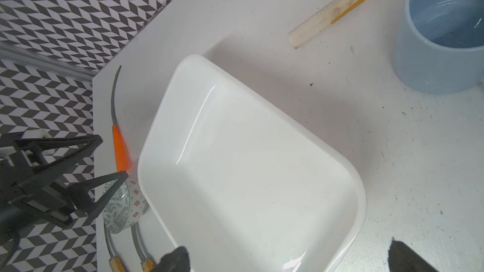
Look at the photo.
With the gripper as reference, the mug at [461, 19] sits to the right.
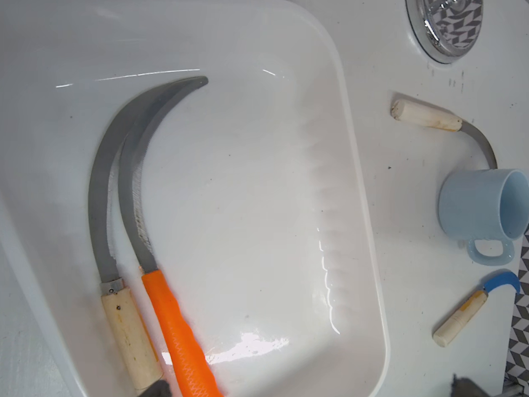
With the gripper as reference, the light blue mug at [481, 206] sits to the right.
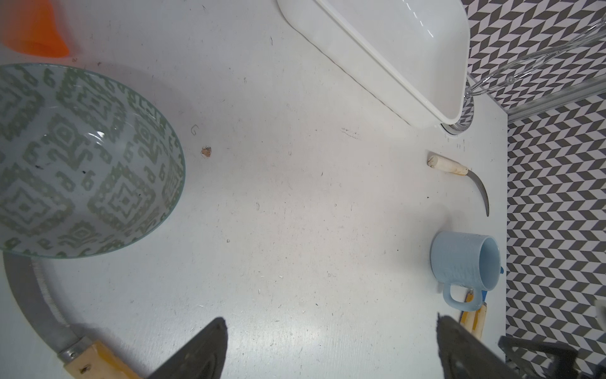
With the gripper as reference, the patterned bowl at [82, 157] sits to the left.
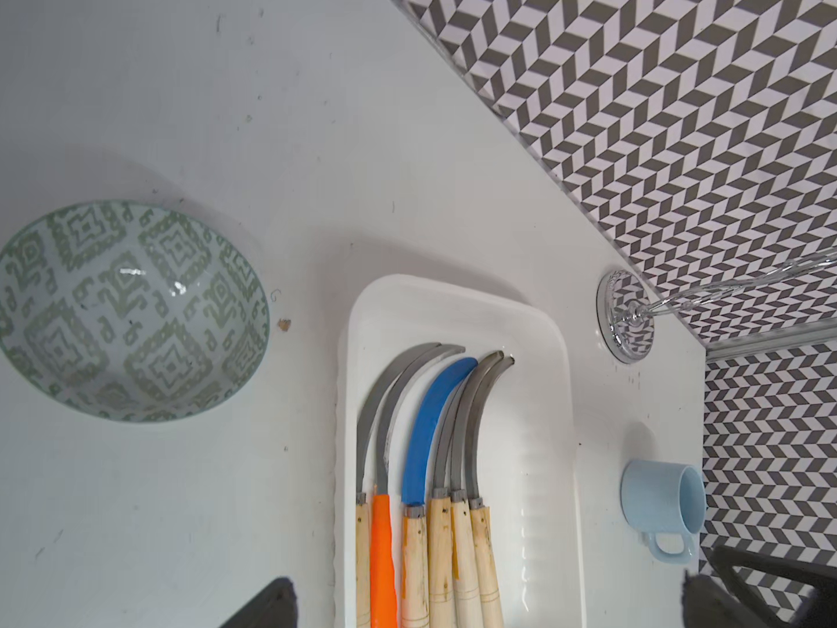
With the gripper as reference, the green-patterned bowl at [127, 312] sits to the left.
